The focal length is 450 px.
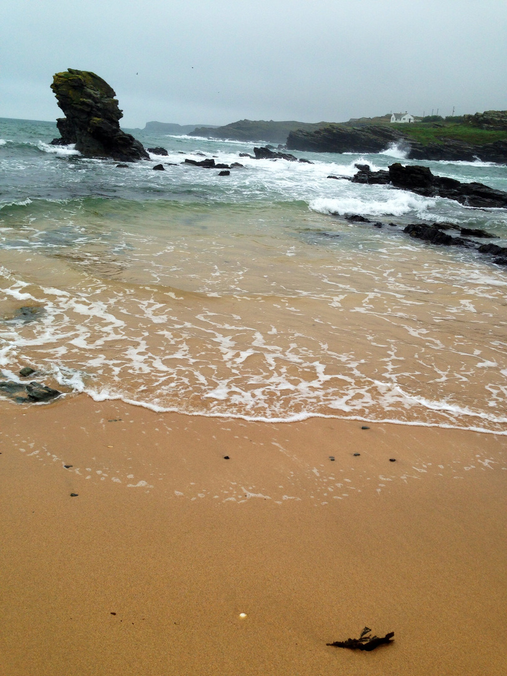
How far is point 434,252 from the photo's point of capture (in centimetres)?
1252

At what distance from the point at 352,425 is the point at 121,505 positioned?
7.14 ft

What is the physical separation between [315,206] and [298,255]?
912cm

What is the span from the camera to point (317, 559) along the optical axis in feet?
8.86

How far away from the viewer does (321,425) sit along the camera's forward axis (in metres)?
4.14

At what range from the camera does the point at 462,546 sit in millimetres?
2875

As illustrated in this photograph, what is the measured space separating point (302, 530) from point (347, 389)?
211 centimetres

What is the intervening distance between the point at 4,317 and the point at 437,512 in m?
5.61

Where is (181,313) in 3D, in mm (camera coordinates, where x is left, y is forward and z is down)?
(1064, 6641, -367)

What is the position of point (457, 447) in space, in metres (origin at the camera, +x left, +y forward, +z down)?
(-1.80, 3.94, 0.97)

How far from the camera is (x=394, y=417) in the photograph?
14.2ft

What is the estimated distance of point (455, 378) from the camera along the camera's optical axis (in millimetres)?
5098

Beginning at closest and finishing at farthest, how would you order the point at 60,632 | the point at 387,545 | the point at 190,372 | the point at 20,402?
1. the point at 60,632
2. the point at 387,545
3. the point at 20,402
4. the point at 190,372

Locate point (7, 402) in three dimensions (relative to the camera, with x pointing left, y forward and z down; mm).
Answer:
(2264, 4113, 590)

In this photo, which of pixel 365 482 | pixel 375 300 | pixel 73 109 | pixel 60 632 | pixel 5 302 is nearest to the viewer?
pixel 60 632

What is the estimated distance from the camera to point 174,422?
4.03 meters

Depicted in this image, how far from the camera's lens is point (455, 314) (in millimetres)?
7281

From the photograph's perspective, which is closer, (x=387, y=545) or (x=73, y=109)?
(x=387, y=545)

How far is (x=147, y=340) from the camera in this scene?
564 centimetres

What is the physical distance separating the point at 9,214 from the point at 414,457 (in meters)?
13.3

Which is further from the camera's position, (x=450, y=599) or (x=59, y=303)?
(x=59, y=303)

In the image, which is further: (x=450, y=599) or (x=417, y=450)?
(x=417, y=450)

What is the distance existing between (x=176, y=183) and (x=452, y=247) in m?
15.1
